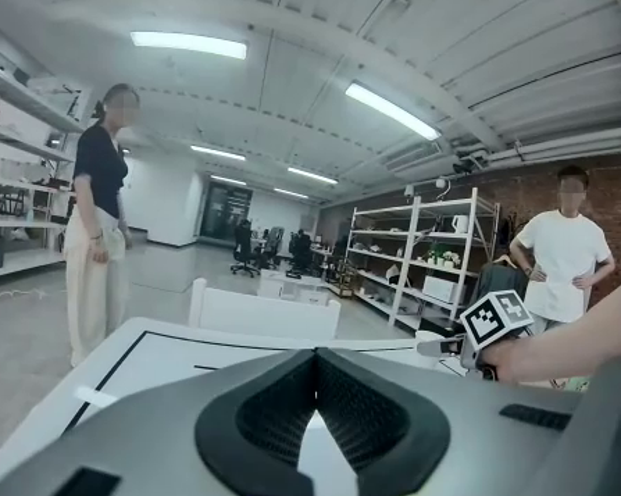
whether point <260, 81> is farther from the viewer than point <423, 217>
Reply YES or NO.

NO.

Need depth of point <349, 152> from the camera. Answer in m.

4.0 m.

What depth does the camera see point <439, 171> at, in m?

3.2 m.

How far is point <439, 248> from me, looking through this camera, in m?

2.6 m.

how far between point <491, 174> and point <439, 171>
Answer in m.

0.9 m.

